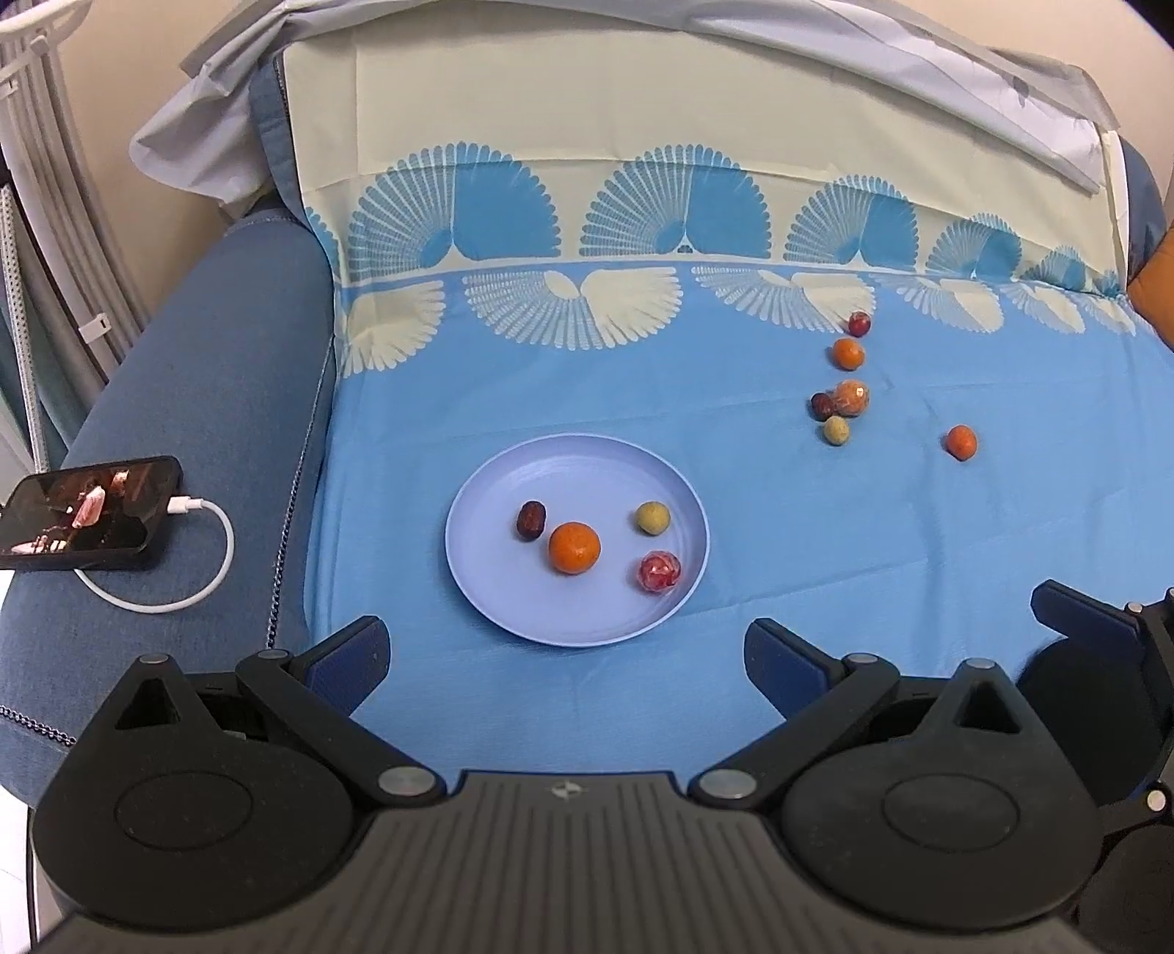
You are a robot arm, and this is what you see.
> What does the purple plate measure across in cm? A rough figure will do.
20
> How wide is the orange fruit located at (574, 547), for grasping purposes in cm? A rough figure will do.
4
